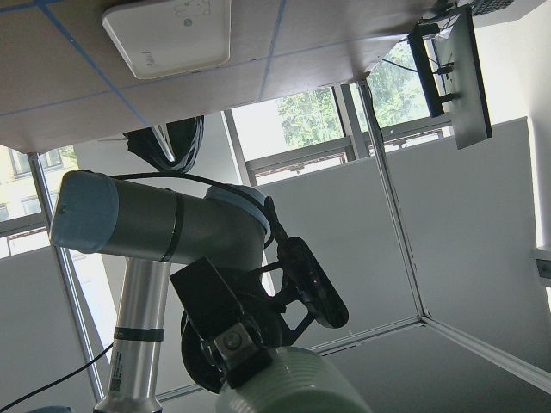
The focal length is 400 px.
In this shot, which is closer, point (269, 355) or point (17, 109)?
point (269, 355)

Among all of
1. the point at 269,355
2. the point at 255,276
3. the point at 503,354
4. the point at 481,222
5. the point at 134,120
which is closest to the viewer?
the point at 269,355

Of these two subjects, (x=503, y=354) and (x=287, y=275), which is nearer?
(x=287, y=275)

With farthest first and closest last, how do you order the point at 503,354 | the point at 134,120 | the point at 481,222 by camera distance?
1. the point at 481,222
2. the point at 134,120
3. the point at 503,354

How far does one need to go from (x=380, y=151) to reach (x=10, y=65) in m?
1.129

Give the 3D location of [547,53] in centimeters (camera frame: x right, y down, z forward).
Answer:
(145.8, -82.8, 212.4)

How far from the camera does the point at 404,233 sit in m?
1.467

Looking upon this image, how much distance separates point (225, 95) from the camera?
4.098ft

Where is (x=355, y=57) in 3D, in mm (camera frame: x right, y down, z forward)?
(237, -450, 1189)

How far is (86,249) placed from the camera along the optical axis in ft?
1.277

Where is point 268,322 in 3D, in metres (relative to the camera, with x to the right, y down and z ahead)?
(-0.006, 0.097, 0.338)

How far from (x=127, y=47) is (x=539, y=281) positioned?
8.789 feet

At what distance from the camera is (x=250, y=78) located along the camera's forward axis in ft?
3.772

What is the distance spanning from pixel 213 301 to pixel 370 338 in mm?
1288

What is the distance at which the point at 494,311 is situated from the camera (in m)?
2.451

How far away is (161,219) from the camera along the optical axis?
1.340 ft

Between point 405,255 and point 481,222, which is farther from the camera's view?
point 481,222

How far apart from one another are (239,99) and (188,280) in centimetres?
117.2

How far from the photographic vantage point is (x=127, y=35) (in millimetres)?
739

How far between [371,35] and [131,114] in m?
0.722

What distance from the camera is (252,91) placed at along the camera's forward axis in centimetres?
126.9

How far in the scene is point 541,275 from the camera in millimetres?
2448

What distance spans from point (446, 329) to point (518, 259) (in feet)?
4.901
